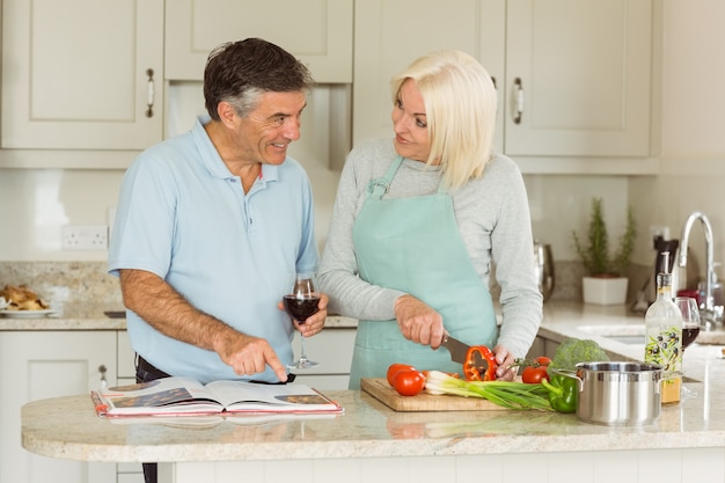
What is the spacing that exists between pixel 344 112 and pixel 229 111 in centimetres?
166

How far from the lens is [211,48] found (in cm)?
373

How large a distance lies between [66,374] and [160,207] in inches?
55.4

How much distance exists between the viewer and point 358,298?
8.02 feet

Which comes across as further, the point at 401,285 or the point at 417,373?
the point at 401,285

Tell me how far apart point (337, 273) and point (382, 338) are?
19 cm

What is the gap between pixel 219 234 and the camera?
2391mm

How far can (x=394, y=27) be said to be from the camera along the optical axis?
12.5 ft

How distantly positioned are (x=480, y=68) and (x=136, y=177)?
2.55 ft

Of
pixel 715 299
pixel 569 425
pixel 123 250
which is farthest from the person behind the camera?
pixel 715 299

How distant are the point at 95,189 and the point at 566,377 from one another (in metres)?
2.54

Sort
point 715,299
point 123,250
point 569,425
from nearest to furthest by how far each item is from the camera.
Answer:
point 569,425 → point 123,250 → point 715,299

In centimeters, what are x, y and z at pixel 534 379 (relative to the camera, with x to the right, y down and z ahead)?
(33, 26, 211)

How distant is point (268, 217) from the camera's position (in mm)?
2469

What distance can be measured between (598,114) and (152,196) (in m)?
2.12

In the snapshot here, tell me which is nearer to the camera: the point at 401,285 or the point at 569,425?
the point at 569,425

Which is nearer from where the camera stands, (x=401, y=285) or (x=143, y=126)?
(x=401, y=285)

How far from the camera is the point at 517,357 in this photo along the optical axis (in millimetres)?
2344

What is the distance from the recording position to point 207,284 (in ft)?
7.81

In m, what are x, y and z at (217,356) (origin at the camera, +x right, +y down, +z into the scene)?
(-0.31, 0.25, 2.38)

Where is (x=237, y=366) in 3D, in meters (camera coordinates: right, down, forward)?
(-0.23, 0.23, 2.03)

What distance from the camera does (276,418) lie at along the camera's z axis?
1927mm

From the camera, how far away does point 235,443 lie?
5.76 ft
